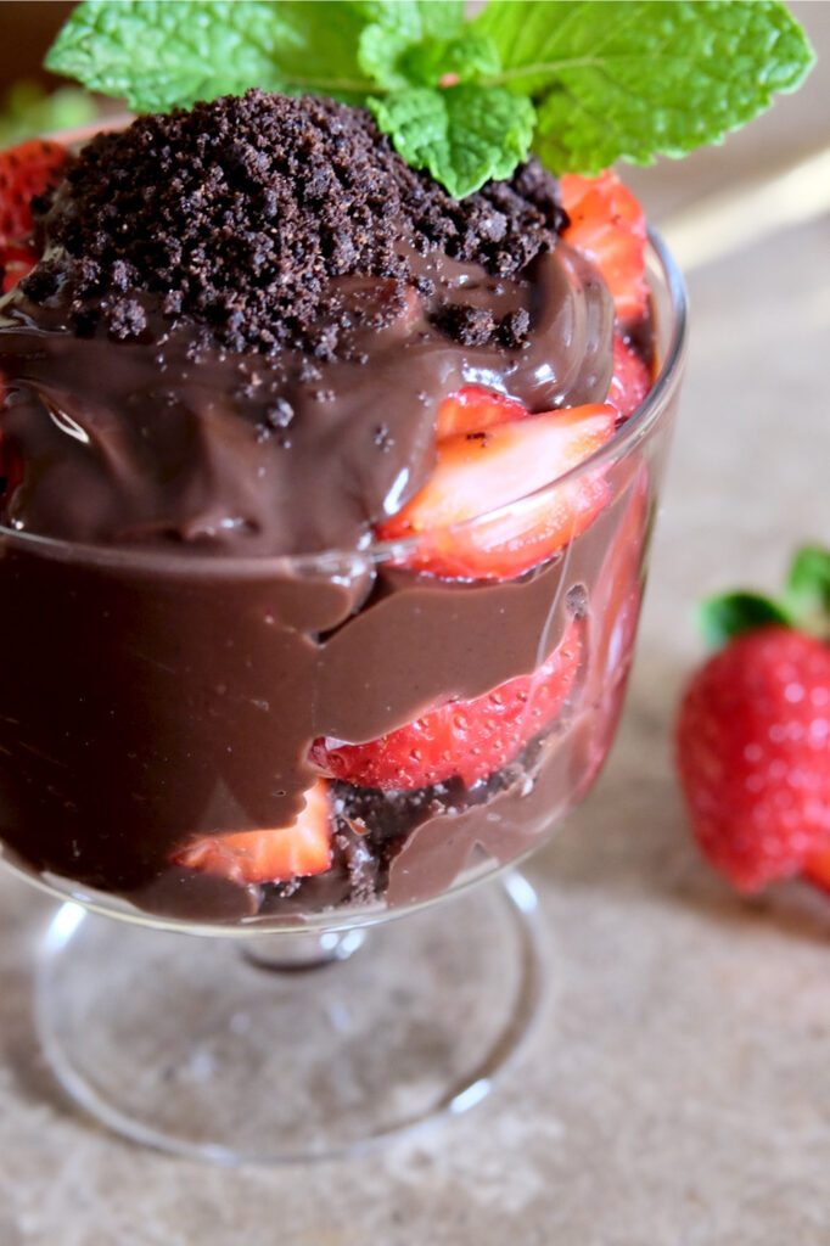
Question: In this picture, how far from the camera is the glass stem? No need to be exact.
Answer: About 29 cm.

Question: Not the pixel distance, the real one: how far is the glass pedestal base near (287, 1027) from the red strawberry near (460, 731)? No need to be exact.
Answer: About 8 cm.

Question: What's the depth of the surface at (286, 546) in this frame? No need to be exact.
Answer: About 20 cm.

Question: I want to know how far the glass stem near (302, 949) is from the surface at (286, 546). No need to be exact.
Answer: About 10 cm.

Question: checking depth order, the glass pedestal base or the red strawberry near (460, 731) nearer the camera?
Answer: The red strawberry.

Question: For this image, determine the depth of the surface at (45, 699). No need to be exact.
Answer: About 21 cm.

